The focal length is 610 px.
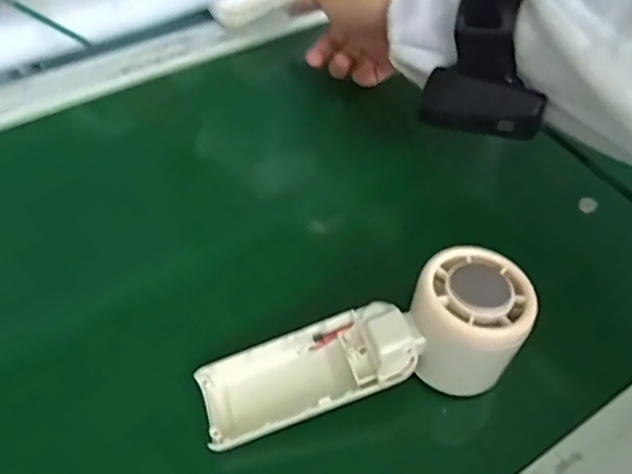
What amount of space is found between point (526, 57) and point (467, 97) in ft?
0.128

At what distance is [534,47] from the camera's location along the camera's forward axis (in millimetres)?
337

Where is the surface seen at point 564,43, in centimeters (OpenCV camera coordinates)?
(13.1, -10.2, 31.8)

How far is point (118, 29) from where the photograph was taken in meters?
0.530

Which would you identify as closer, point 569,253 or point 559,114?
point 559,114

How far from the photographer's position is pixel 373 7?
39.5 cm

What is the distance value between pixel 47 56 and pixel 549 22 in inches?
15.32

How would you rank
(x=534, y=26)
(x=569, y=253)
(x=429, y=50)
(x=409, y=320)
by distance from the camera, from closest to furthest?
(x=409, y=320) < (x=534, y=26) < (x=429, y=50) < (x=569, y=253)

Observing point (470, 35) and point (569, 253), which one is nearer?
point (470, 35)

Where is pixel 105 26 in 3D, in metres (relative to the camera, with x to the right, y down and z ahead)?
(-0.183, -0.183, 0.526)

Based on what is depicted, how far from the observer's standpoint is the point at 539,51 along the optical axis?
1.097 feet

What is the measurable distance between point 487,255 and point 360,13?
0.629 feet

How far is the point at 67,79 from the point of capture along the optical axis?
479mm

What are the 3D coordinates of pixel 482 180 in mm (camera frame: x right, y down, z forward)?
(129, -43, 467)

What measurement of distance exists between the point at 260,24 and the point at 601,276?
33.8 centimetres

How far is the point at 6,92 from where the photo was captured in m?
0.465

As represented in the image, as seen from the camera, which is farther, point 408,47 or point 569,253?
point 569,253

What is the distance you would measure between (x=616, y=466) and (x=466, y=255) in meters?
0.121

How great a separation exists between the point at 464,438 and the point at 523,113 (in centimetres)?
19.5

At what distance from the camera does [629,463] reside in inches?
11.25

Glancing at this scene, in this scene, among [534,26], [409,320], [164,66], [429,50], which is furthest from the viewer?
[164,66]

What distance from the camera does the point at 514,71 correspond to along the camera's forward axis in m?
0.356

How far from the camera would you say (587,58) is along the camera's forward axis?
1.017 ft
